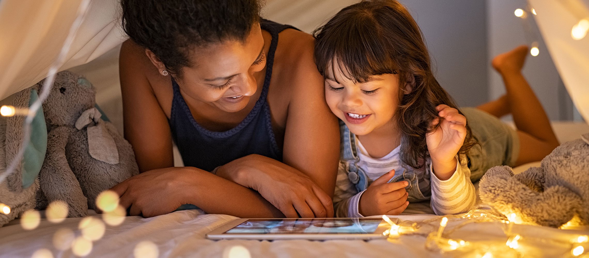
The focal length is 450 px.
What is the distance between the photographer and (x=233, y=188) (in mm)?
1033

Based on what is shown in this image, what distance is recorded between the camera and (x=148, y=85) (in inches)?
47.6

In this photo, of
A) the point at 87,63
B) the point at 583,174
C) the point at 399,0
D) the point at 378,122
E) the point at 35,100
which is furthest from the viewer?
the point at 399,0

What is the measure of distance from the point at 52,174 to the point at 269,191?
0.47 meters

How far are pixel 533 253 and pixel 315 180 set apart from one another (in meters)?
0.56

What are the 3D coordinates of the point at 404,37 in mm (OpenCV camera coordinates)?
(272, -226, 1117)

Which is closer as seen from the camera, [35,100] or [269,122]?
[35,100]

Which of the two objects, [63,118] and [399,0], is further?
[399,0]

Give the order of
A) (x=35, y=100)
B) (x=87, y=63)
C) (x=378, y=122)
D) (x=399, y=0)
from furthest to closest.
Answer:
(x=399, y=0), (x=87, y=63), (x=378, y=122), (x=35, y=100)

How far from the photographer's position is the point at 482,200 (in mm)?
824

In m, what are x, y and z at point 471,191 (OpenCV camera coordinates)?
(0.45, 0.16, 1.13)

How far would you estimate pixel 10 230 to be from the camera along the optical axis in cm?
82

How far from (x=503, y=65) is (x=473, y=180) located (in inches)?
27.3

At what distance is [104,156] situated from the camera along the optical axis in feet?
3.50

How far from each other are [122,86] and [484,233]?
970mm

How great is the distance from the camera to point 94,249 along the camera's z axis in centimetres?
69

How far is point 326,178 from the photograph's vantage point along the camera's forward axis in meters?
1.13

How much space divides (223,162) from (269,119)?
0.65 feet

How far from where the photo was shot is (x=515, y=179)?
779 millimetres

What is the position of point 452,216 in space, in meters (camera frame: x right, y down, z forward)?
(0.30, 0.17, 0.87)

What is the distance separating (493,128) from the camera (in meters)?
1.53

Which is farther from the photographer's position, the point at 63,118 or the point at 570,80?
the point at 63,118

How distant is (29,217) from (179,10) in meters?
0.52
